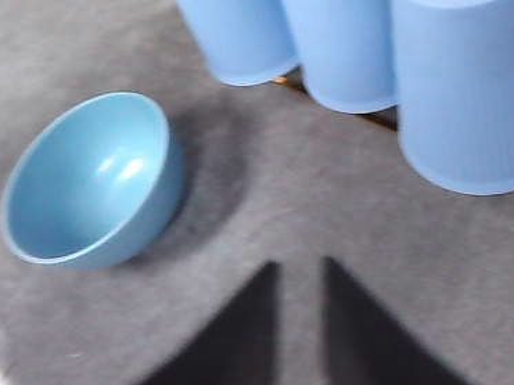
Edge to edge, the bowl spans 5 inches.
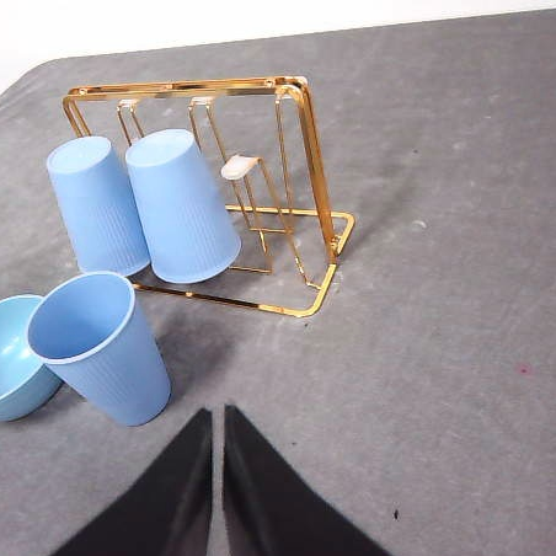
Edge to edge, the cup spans 3 inches.
